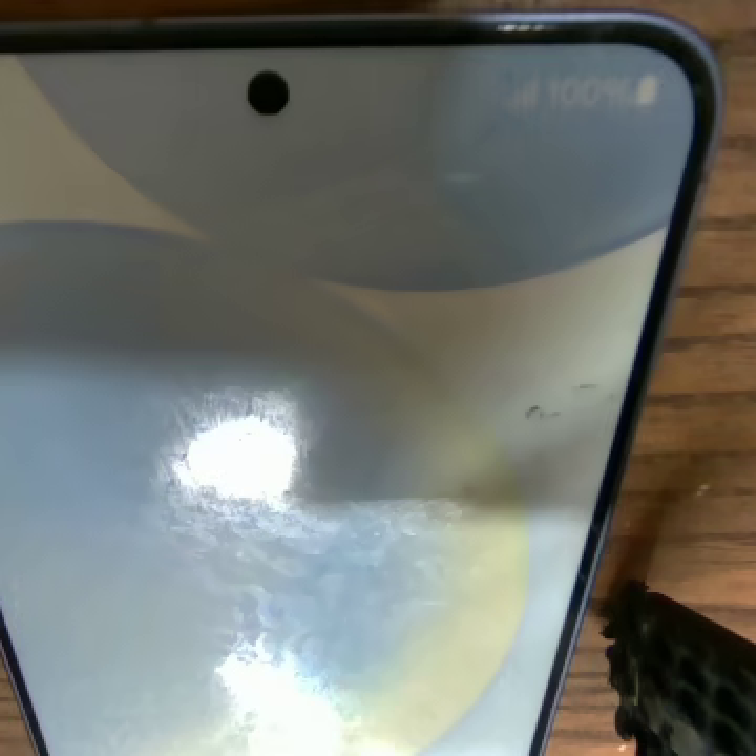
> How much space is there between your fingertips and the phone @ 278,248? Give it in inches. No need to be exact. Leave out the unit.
2
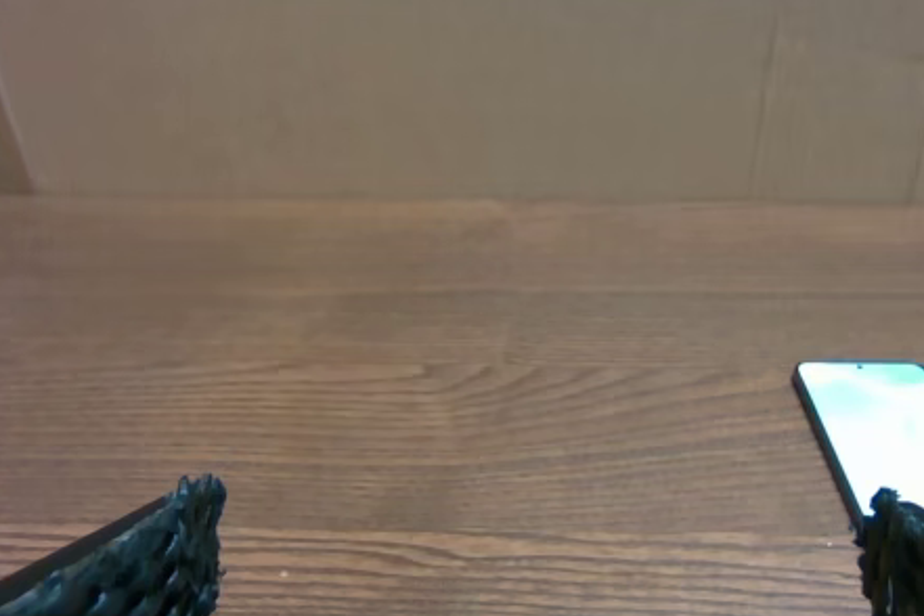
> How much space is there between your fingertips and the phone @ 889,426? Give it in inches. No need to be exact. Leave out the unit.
12
